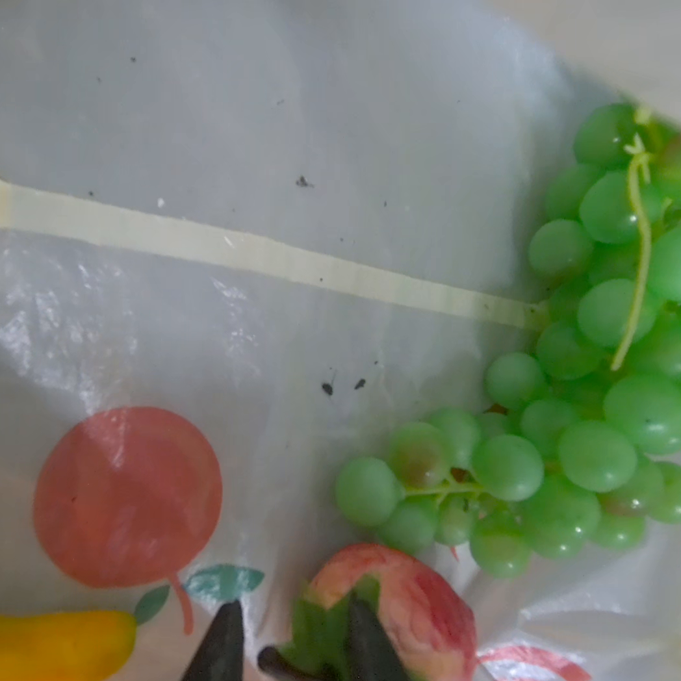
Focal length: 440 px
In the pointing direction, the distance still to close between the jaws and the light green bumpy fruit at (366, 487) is 1.5 inches.
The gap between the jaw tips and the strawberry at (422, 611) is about 1.7 inches.
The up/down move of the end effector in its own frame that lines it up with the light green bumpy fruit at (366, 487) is 0.2 inches up.
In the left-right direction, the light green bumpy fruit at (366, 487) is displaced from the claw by 0.9 inches right.
